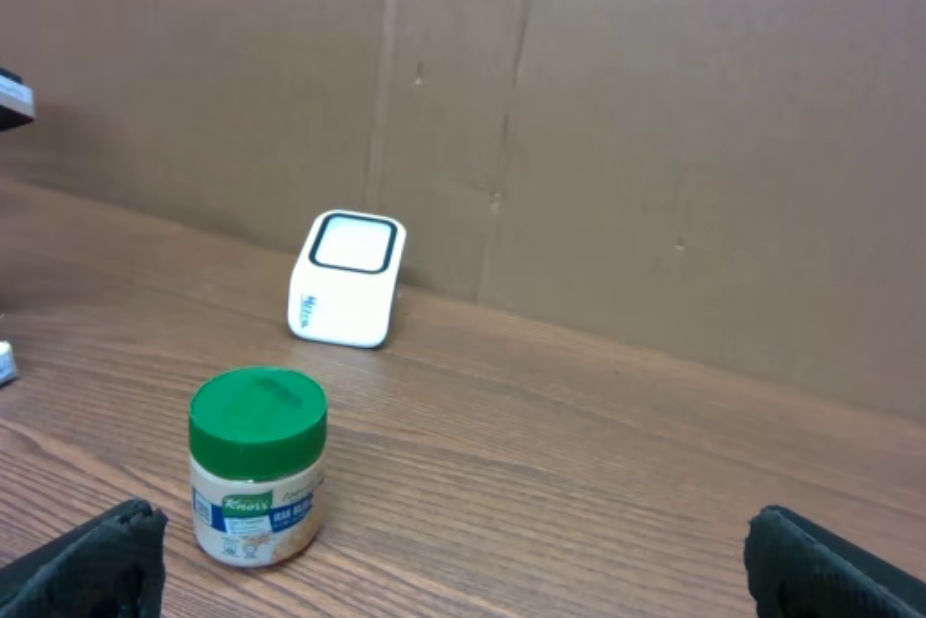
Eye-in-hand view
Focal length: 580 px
the green lid left-right relation to gripper ... Left
lens-to-green lid distance ... 10.5 in
